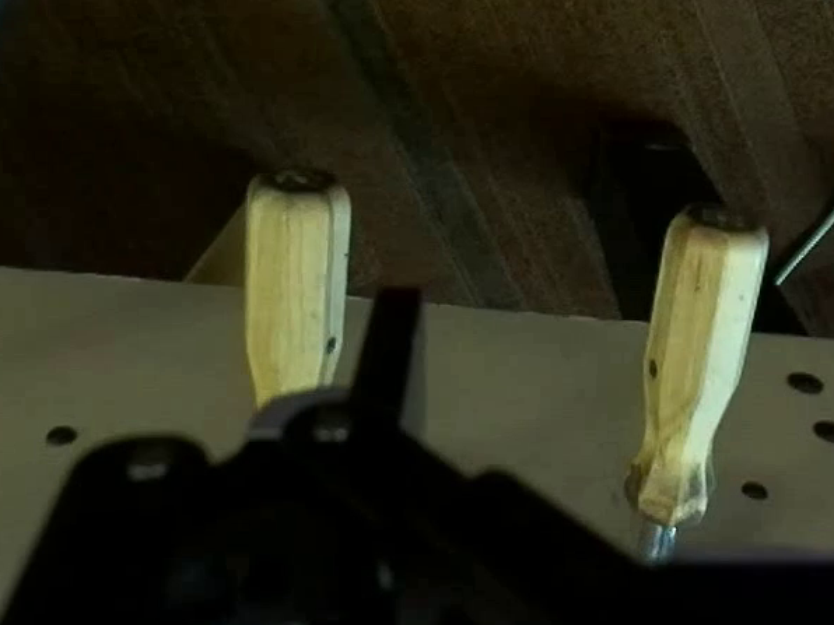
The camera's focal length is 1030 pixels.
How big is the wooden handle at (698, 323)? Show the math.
Real span ≈ 12.5 cm
Edges: (653, 521), (725, 209)
Apparent span = √((725 - 653)² + (521 - 209)²) = 320 px
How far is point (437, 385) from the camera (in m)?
0.570
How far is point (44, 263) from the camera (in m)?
1.254
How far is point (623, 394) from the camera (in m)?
0.582
